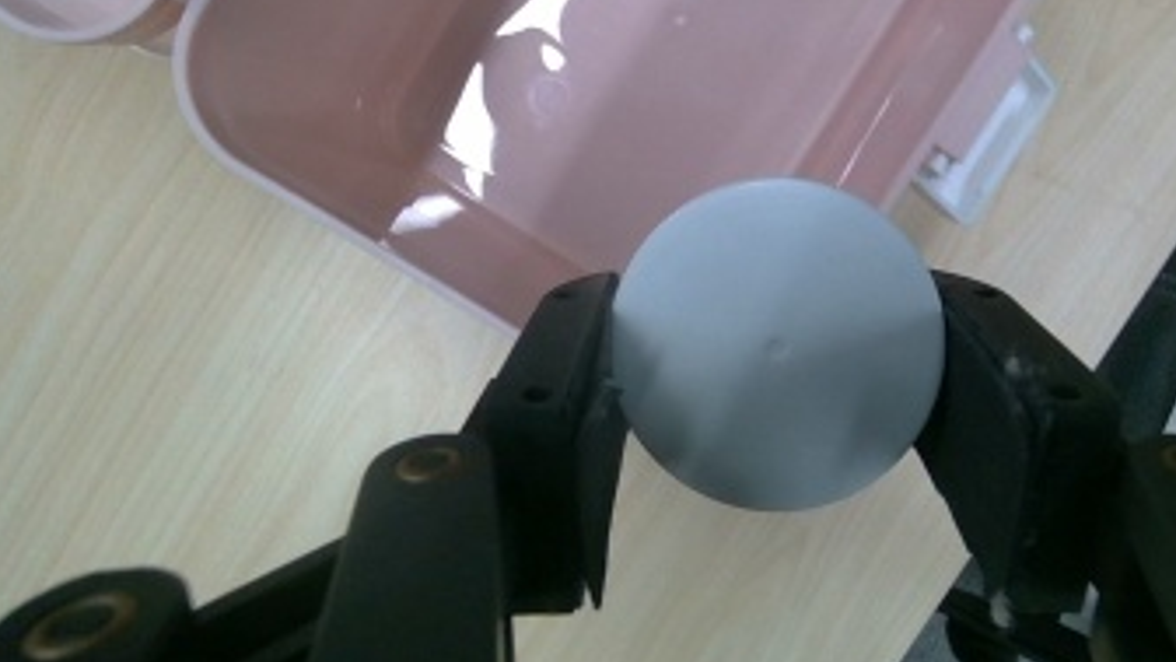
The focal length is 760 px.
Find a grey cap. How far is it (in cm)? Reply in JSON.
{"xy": [778, 366], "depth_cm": 8.9}
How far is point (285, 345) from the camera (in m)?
0.30
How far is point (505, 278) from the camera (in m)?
0.22
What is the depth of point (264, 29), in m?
0.19
